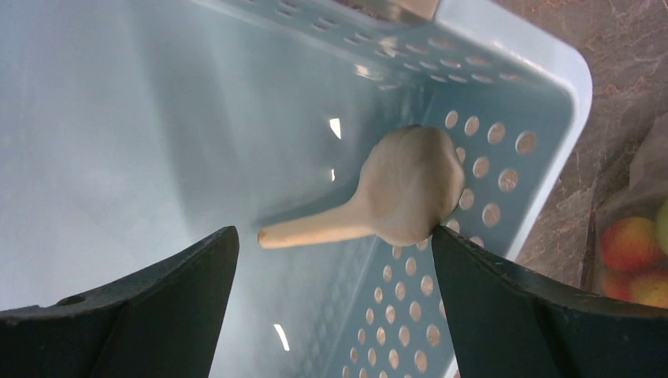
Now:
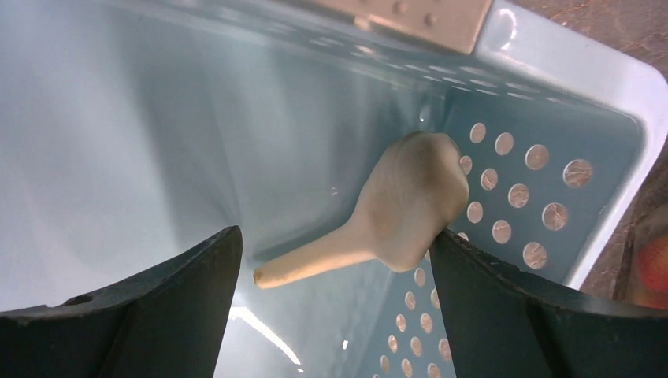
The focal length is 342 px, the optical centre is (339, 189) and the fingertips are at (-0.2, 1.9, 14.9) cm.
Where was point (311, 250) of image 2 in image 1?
[311, 221]
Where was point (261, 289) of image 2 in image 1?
[262, 248]
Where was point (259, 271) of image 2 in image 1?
[263, 231]
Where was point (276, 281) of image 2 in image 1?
[276, 242]
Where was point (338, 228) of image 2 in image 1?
[339, 206]
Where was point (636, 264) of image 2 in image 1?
[598, 247]
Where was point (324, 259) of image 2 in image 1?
[324, 230]
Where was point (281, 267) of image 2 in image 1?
[282, 231]
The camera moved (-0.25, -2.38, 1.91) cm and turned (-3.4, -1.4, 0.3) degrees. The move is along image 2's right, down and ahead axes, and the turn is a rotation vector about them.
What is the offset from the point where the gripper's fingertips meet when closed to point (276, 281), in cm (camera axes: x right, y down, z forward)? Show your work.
Same point in image 1: (276, 242)
Lens distortion: small
Corrected for the turn = (276, 242) rotated by (3.4, 1.4, -0.3) degrees = (285, 222)
Disparity in y = 222 − 281 = -59 px
Pixels from centre = 222 − 189 = 33 px
Depth = (focal length × move down − pixels from centre × move ahead) ÷ disparity = (342 × (-2.38) − 33 × 1.91) ÷ (-59) = (-813.96 − 63.03) ÷ (-59) = -876.99 ÷ (-59) = 14.9 cm
Right of the camera = (x − centre x) × depth ÷ focal length = (276 − 339) × 14.9 ÷ 342 = -2.7 cm
Down from the camera = (y − centre y) × depth ÷ focal length = (281 − 189) × 14.9 ÷ 342 = 4.0 cm
From the fingertips = (right, down, depth) − fingertips = (-2.7, 4.0, 14.9) − (-0.2, 1.9, 14.9) = (-2.5, 2.1, 0.0) cm
Would closing now pinch that exact spot? maybe
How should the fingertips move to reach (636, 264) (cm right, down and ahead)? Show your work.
Same point in image 1: (598, 247)
Lens distortion: small
Corrected for the turn = (598, 247) rotated by (3.4, 1.4, -0.3) degrees = (609, 226)
Disparity in y = 226 − 264 = -38 px
Pixels from centre = 226 − 189 = 37 px
Depth = (focal length × move down − pixels from centre × move ahead) ÷ disparity = (342 × (-2.38) − 37 × 1.91) ÷ (-38) = (-813.96 − 70.67) ÷ (-38) = -884.63 ÷ (-38) = 23.3 cm
Right of the camera ≈ 20.5 cm
Down from the camera ≈ 5.1 cm
From the fingertips = (right, down, depth) − fingertips = (20.5, 5.1, 23.3) − (-0.2, 1.9, 14.9) = (20.7, 3.2, 8.4) cm
Would closing now pinch that exact spot? no
